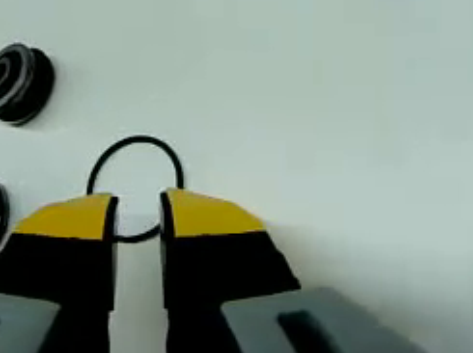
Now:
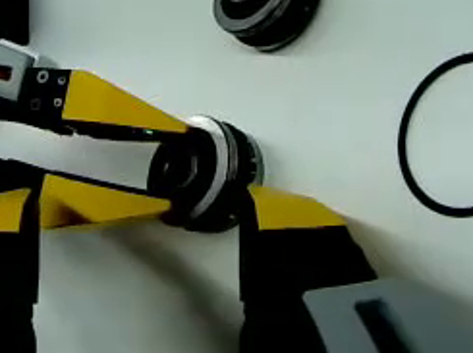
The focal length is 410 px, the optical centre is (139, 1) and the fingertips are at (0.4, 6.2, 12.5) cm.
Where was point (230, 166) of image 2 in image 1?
out of view
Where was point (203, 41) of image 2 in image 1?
out of view
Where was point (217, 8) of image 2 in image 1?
out of view
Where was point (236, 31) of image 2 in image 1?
out of view
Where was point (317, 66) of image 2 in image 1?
[43, 138]
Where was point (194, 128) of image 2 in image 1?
out of view
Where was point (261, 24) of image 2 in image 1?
[5, 106]
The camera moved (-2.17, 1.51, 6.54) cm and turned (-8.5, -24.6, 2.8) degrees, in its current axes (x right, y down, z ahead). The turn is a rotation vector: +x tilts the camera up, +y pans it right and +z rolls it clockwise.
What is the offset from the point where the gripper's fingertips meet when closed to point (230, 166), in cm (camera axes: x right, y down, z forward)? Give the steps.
Match in image 1: out of view, so can't triangulate
Depth by eye ≈ 12.0 cm
Right of the camera ≈ 2.9 cm
Down from the camera ≈ 5.2 cm
From the fingertips = (right, down, depth) - fingertips = (2.9, 5.2, 12.0) - (0.4, 6.2, 12.5) = (2.5, -1.0, -0.5) cm
Would closing now pinch that exact spot? maybe
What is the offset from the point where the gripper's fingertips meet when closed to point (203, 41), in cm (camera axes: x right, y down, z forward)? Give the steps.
Match in image 1: out of view, so can't triangulate
Depth by eye ≈ 19.5 cm
Right of the camera = (x - centre x) × depth / focal length = (203 - 139) × 19.5 / 410 = 3.0 cm
Down from the camera = (y - centre y) × depth / focal length = (41 - 1) × 19.5 / 410 = 1.9 cm
From the fingertips = (right, down, depth) - fingertips = (3.0, 1.9, 19.5) - (0.4, 6.2, 12.5) = (2.6, -4.3, 7.0) cm
Would closing now pinch that exact spot? no
